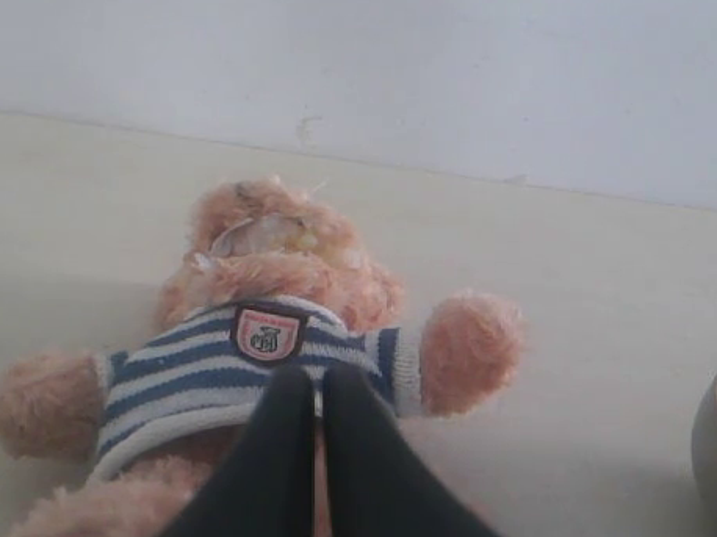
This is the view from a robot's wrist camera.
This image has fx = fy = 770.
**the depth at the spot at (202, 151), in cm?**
64.0 centimeters, roughly.

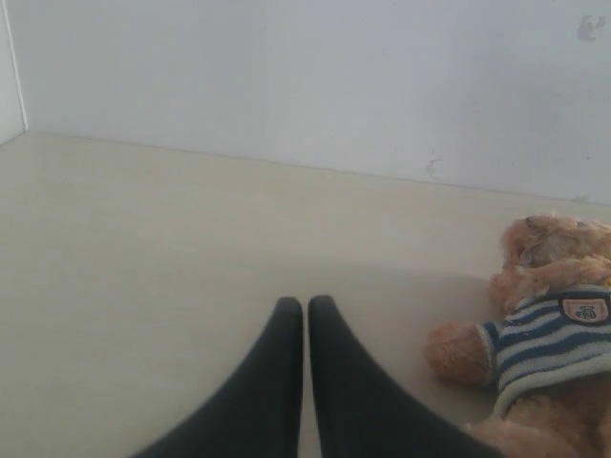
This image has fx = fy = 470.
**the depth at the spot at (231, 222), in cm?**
53.7 centimeters, roughly.

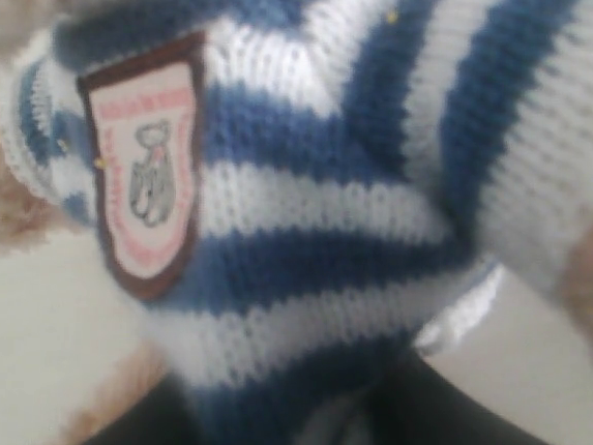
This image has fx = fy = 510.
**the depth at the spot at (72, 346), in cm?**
23.3 centimeters, roughly.

